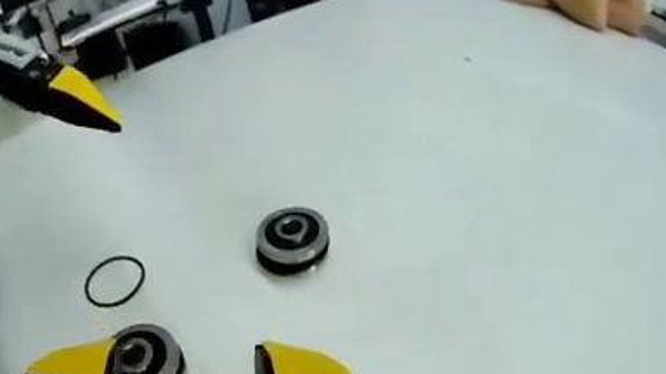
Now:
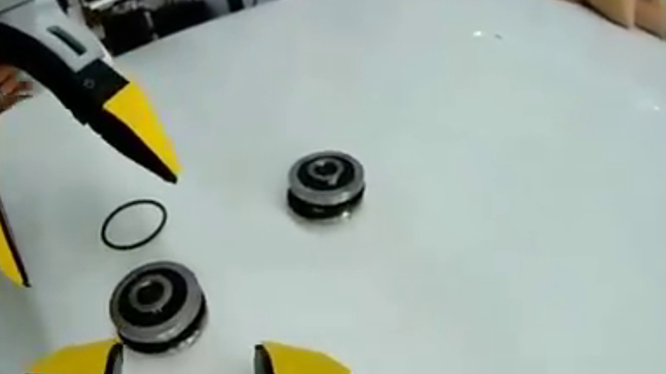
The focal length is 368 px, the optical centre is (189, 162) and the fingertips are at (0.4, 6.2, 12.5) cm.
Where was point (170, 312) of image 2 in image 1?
[153, 371]
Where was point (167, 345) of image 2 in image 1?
out of view
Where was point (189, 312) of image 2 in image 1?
[170, 371]
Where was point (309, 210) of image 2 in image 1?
[279, 267]
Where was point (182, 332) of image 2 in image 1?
out of view
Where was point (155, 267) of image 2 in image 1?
[136, 330]
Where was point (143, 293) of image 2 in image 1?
[126, 355]
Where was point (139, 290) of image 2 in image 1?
[123, 352]
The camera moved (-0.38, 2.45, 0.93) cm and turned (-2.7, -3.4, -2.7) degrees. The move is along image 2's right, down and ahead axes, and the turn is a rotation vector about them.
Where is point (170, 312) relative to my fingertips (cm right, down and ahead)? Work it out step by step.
Match in image 1: (153, 371)
Lens distortion: too large to triangulate
Depth by eye ≈ 13.9 cm
Right of the camera ≈ -0.7 cm
Down from the camera ≈ 6.0 cm
From the fingertips = (right, down, depth) - fingertips = (-0.7, 6.0, 13.9) - (0.4, 6.2, 12.5) = (-1.1, -0.2, 1.4) cm
Between the fingers? maybe
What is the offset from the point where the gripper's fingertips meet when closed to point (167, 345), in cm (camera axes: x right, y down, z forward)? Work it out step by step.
Match in image 1: out of view, so can't triangulate
Depth by eye ≈ 13.6 cm
Right of the camera ≈ -0.9 cm
Down from the camera ≈ 7.4 cm
From the fingertips = (right, down, depth) - fingertips = (-0.9, 7.4, 13.6) - (0.4, 6.2, 12.5) = (-1.3, 1.2, 1.1) cm
Between the fingers? maybe
